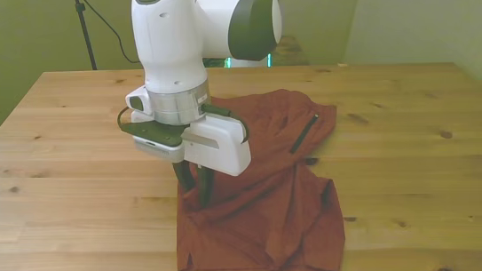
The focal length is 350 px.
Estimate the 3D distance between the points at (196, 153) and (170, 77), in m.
0.12
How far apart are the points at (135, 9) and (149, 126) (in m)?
0.20
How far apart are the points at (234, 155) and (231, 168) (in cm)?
2.2
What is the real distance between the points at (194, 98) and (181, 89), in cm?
2.4
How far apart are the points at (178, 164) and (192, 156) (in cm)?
5.2
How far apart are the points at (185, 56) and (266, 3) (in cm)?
13.0
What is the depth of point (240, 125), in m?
0.45
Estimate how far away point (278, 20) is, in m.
0.47
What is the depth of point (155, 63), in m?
0.44
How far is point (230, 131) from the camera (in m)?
0.45
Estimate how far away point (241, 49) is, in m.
0.47
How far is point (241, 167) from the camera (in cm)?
47.0
